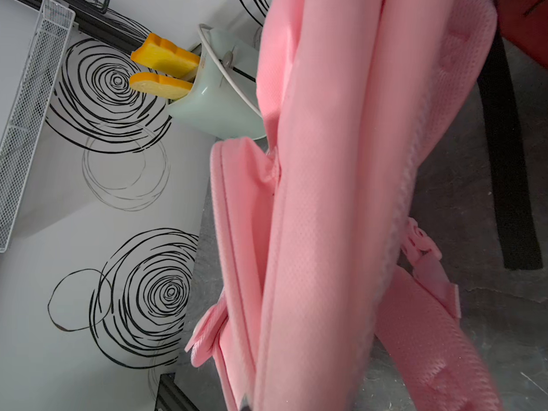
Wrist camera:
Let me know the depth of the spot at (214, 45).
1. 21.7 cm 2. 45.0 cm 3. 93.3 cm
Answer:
2
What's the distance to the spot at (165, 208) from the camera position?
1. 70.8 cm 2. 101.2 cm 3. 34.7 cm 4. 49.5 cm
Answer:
1
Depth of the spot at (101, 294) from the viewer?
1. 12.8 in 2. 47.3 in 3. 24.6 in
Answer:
3
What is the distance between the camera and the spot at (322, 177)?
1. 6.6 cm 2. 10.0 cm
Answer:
1
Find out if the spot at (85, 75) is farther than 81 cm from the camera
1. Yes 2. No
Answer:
2
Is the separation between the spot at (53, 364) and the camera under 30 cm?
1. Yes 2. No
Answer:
2
